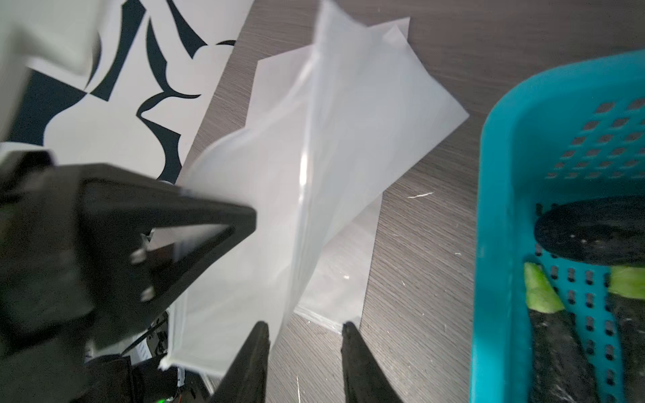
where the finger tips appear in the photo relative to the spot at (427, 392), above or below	Above.
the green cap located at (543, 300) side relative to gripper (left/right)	Right.
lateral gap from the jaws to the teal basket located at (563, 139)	15.1cm right.
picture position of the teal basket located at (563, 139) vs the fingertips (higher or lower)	Higher.
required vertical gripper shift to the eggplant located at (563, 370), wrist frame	6.4cm down.
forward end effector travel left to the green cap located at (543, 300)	5.4cm.
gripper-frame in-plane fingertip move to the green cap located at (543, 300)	16.5cm right / 4.1cm down.
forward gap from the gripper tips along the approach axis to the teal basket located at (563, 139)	7.6cm.
